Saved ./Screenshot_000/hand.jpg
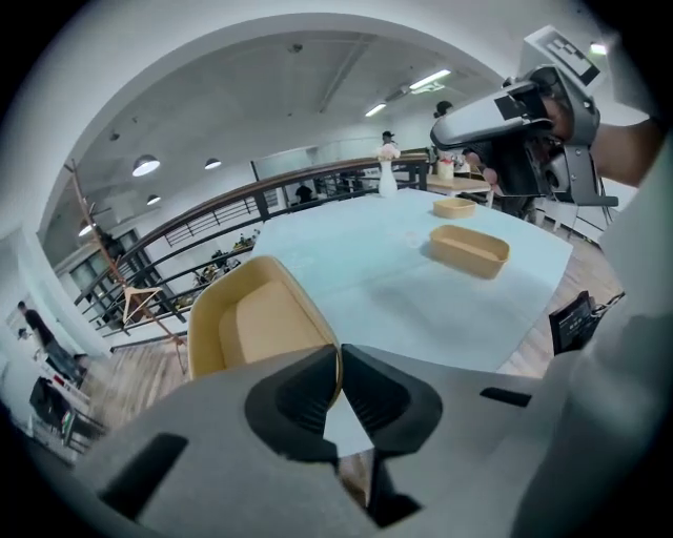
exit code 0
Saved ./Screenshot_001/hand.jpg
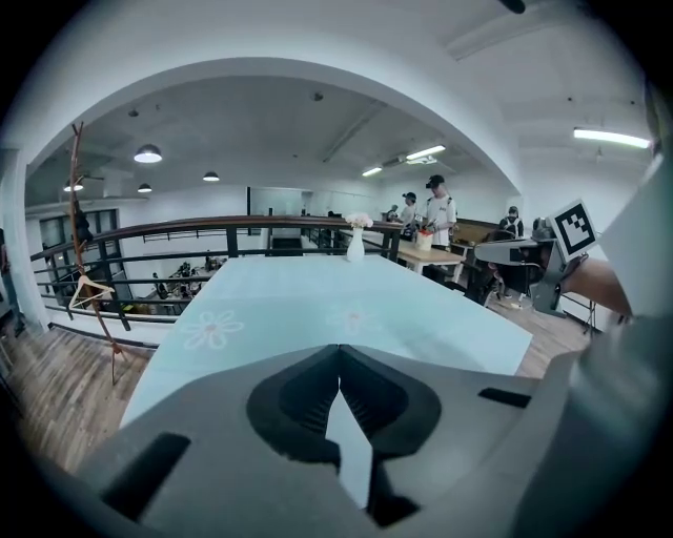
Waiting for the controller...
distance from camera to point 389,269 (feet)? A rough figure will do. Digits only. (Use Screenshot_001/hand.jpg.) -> 3
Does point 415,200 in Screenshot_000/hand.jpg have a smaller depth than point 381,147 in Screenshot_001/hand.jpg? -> yep
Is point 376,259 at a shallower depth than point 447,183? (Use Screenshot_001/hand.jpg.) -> yep
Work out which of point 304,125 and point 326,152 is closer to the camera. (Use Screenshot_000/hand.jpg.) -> point 304,125
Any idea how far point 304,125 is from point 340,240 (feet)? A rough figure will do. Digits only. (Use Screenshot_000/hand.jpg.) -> 22
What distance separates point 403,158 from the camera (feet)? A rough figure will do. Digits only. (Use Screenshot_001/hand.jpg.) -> 12
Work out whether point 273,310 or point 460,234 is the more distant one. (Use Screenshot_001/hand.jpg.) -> point 460,234
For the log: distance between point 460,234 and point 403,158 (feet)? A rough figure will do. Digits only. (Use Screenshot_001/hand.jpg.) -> 9
